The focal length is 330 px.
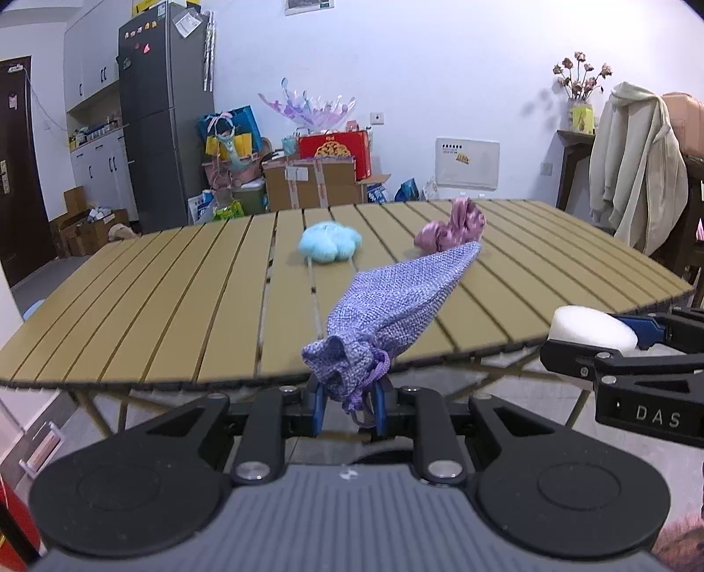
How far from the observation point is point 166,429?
0.242 feet

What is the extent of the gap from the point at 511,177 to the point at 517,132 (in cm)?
32.4

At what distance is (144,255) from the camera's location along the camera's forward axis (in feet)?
1.88

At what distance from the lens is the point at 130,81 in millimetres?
1572

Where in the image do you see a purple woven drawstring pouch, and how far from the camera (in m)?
[396, 304], 0.147 m

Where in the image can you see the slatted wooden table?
(176, 308)

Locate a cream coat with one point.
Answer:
(638, 163)

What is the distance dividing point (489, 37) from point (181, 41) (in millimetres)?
2097

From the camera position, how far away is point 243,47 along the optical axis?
1.86 meters

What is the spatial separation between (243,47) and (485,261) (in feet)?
8.19

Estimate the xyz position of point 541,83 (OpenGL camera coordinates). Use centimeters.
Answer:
(128.8, 142.1, -160.2)

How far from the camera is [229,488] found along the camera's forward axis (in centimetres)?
5.3

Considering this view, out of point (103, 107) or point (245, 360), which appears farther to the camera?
point (103, 107)

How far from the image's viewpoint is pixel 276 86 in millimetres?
1992

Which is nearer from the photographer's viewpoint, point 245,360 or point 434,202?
point 245,360

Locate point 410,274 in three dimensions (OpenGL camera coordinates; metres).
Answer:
(0.030, 0.010, -0.164)

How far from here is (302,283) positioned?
423mm

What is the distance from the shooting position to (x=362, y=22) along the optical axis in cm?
166.2

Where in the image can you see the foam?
(594,328)

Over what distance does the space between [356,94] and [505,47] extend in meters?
1.10

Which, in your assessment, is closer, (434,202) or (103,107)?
(434,202)
